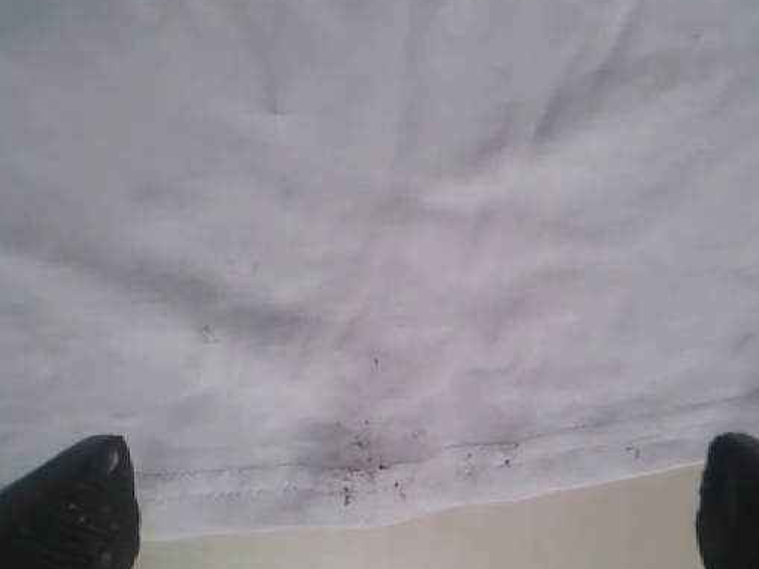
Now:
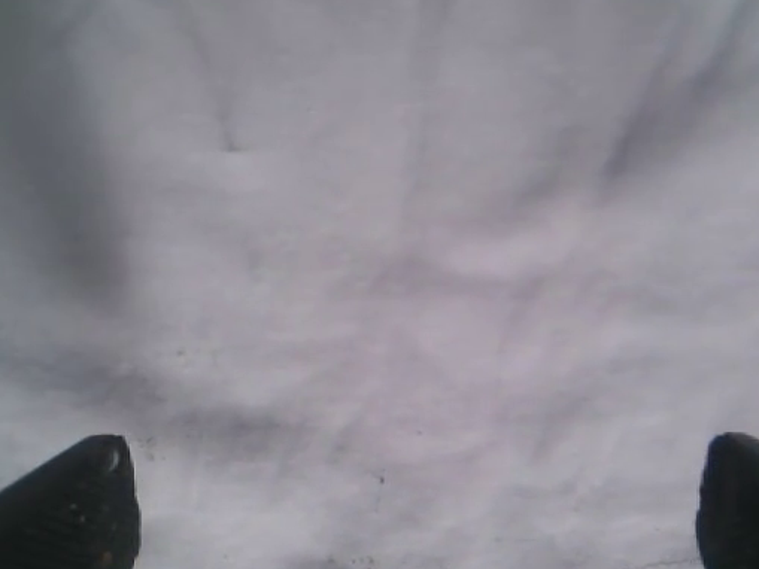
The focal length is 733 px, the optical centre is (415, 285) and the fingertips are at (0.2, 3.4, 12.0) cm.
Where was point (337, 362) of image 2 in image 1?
[345, 272]
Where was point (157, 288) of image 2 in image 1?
[215, 214]
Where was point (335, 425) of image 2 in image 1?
[343, 319]
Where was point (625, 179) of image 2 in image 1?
[549, 141]
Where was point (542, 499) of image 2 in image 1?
[491, 377]
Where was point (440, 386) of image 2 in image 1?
[419, 290]
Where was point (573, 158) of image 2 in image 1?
[513, 125]
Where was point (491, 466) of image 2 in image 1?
[455, 352]
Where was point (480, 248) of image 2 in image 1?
[449, 188]
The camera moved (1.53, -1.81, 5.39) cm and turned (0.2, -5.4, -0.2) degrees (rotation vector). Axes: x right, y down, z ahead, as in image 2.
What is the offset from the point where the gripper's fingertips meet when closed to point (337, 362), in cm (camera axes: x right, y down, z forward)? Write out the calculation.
Same point in image 1: (345, 272)
Lens distortion: small
With the camera's turn undone = (345, 272) rotated by (-0.2, 5.4, 0.2) degrees = (414, 274)
Disparity in y = 274 − 362 = -88 px
Pixels from centre = 274 − 285 = -11 px
Depth = (focal length × move down − pixels from centre × move ahead) ÷ disparity = (733 × (-1.81) − (-11) × 5.39) ÷ (-88) = (-1326.73 − (-59.29)) ÷ (-88) = -1267.44 ÷ (-88) = 14.4 cm
Right of the camera = (x − centre x) × depth ÷ focal length = (337 − 415) × 14.4 ÷ 733 = -1.5 cm
Down from the camera = (y − centre y) × depth ÷ focal length = (362 − 285) × 14.4 ÷ 733 = 1.5 cm
From the fingertips = (right, down, depth) − fingertips = (-1.5, 1.5, 14.4) − (0.2, 3.4, 12.0) = (-1.7, -1.9, 2.4) cm
Between the fingers? no
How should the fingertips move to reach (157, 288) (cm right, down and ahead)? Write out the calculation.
Same point in image 1: (215, 214)
Lens distortion: small
With the camera's turn undone = (215, 214) rotated by (-0.2, 5.4, 0.2) degrees = (288, 217)
Disparity in x = 288 − 157 = 131 px
Pixels from centre = 288 − 415 = -127 px
Depth = (focal length × move right − pixels from centre × move ahead) ÷ disparity = (733 × 1.53 − (-127) × 5.39) ÷ 131 = (1121.49 − (-684.53)) ÷ 131 = 1806.02 ÷ 131 = 13.8 cm
Right of the camera = (x − centre x) × depth ÷ focal length = (157 − 415) × 13.8 ÷ 733 = -4.9 cm
Down from the camera = (y − centre y) × depth ÷ focal length = (288 − 285) × 13.8 ÷ 733 = 0.1 cm
From the fingertips = (right, down, depth) − fingertips = (-4.9, 0.1, 13.8) − (0.2, 3.4, 12.0) = (-5.1, -3.3, 1.8) cm
Between the fingers? no
